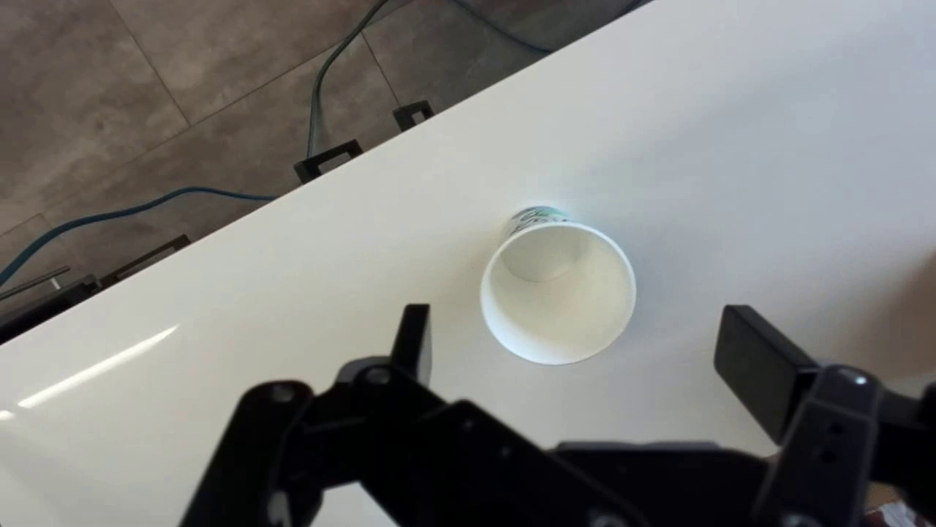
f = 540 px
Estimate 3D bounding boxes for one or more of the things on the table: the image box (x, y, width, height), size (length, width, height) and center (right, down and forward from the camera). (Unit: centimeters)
white paper cup: [480, 206, 156, 159]; [8.7, 8.5, 11.2]; [5.3, 0.4, 36.3] cm

